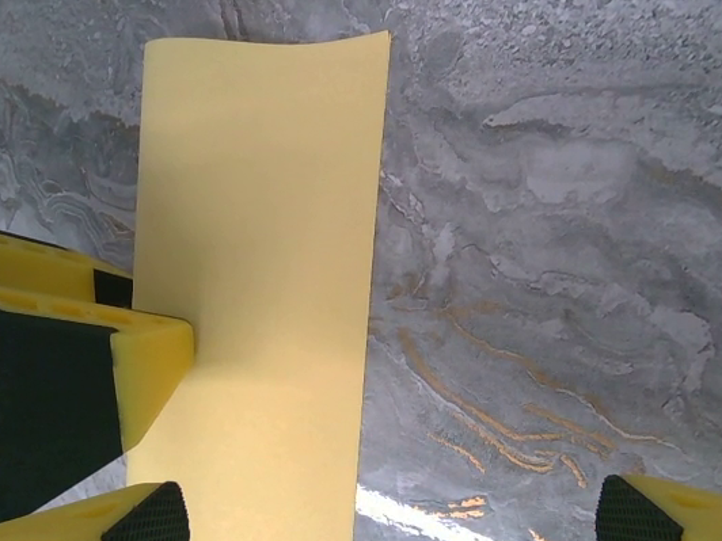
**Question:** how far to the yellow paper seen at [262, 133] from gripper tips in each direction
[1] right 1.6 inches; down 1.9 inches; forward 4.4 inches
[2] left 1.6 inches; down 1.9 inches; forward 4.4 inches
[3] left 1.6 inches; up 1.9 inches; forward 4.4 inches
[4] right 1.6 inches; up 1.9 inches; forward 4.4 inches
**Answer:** 3

